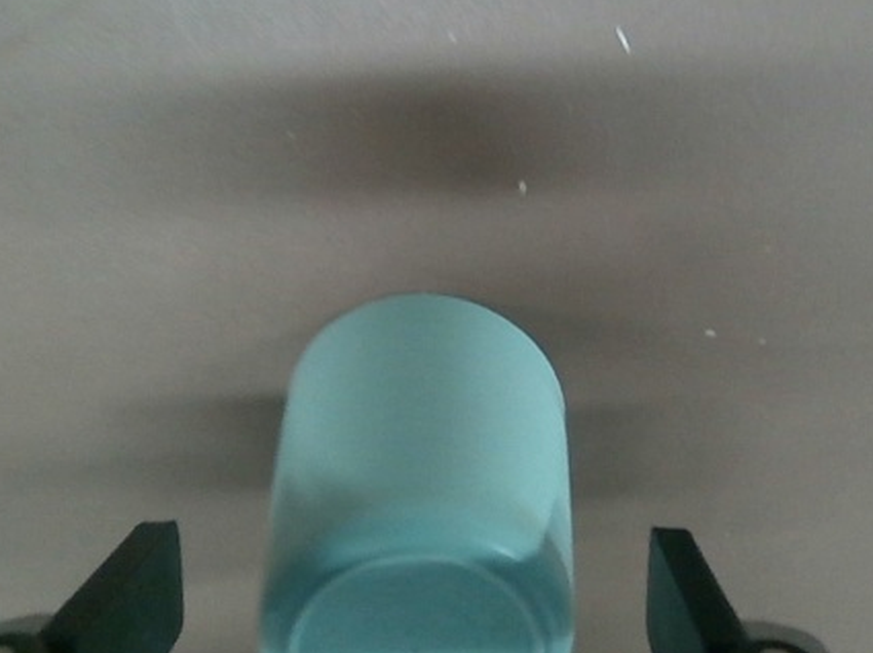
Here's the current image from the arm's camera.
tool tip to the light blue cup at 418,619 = 3 cm
